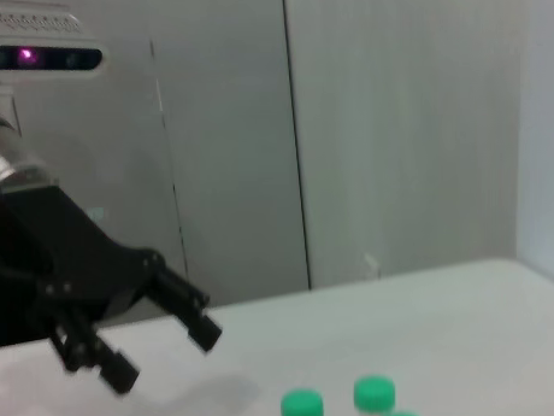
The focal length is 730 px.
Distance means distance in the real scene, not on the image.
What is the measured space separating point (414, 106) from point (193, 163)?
695mm

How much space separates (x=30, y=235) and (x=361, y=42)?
111.9cm

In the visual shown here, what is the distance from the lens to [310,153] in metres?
1.79

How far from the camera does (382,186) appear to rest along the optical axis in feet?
4.82

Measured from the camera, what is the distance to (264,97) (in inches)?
71.59

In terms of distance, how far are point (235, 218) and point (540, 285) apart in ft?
4.04

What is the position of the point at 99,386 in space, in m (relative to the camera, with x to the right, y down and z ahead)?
(-0.147, 0.148, 0.615)

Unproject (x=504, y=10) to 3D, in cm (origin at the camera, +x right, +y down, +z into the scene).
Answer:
(31.7, -27.6, 101.5)

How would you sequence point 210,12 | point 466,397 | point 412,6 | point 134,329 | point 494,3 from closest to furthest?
point 466,397, point 134,329, point 494,3, point 412,6, point 210,12

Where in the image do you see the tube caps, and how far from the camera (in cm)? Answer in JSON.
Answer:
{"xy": [376, 396], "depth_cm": 34.3}

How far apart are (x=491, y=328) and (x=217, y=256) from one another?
4.313ft

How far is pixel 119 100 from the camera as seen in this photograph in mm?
1724

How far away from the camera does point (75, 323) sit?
1.309 ft

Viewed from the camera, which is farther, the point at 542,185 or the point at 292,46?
the point at 292,46

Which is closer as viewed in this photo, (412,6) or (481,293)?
(481,293)

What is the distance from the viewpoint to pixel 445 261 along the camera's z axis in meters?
1.29

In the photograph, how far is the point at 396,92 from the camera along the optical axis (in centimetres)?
134.7

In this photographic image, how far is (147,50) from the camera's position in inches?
67.39
